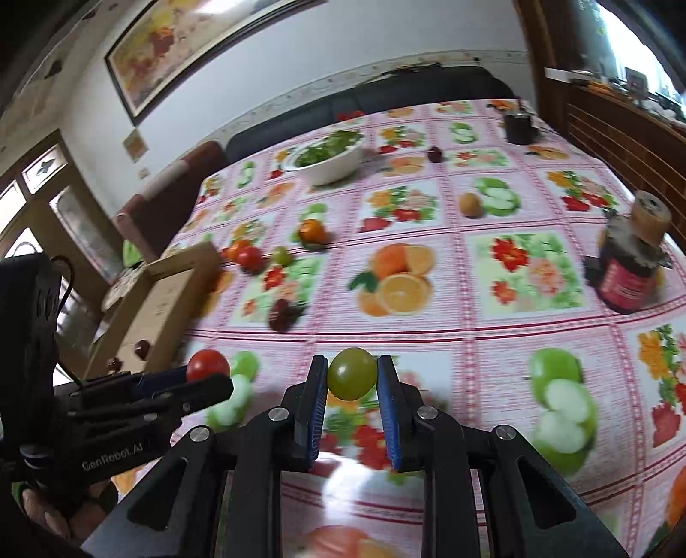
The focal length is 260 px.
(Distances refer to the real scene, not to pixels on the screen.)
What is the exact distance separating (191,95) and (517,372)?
234.8 cm

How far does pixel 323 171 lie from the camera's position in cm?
37.5

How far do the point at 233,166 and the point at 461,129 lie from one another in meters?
0.553

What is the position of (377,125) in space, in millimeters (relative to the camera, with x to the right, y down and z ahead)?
(59, -357, 473)

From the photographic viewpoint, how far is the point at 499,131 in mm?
377

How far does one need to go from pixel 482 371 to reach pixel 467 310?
0.168 feet

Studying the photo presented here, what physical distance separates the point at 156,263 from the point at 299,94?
157.8 centimetres

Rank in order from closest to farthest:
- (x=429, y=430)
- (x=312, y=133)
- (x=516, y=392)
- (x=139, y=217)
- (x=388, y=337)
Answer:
(x=429, y=430)
(x=516, y=392)
(x=388, y=337)
(x=312, y=133)
(x=139, y=217)

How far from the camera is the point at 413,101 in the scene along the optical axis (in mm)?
1113

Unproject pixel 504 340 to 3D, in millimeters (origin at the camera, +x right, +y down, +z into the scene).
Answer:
(106, 31, 157)

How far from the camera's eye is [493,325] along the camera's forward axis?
168mm

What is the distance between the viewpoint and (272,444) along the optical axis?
0.205ft

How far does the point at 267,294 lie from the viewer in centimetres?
27.7

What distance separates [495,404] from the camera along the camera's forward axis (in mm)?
131

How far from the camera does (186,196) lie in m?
1.365

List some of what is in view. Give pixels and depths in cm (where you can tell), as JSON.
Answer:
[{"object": "red label", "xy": [628, 275]}, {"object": "small round green tomato", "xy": [352, 374], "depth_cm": 10.9}]

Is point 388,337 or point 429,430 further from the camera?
point 388,337

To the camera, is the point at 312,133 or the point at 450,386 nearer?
the point at 450,386
